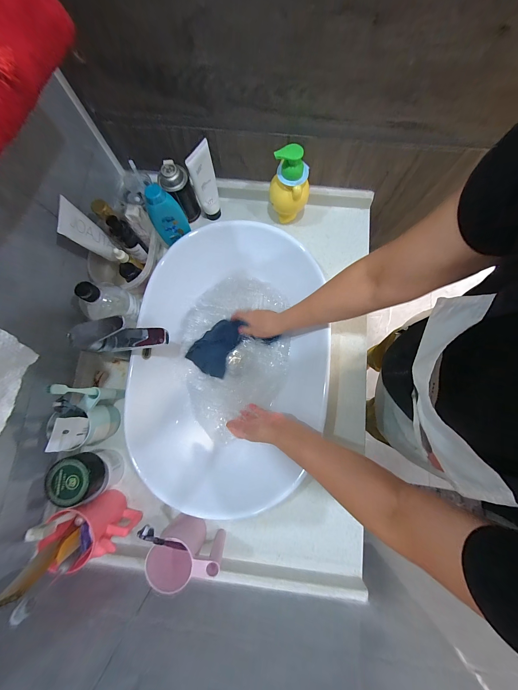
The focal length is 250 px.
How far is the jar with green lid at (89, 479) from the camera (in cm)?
45.2
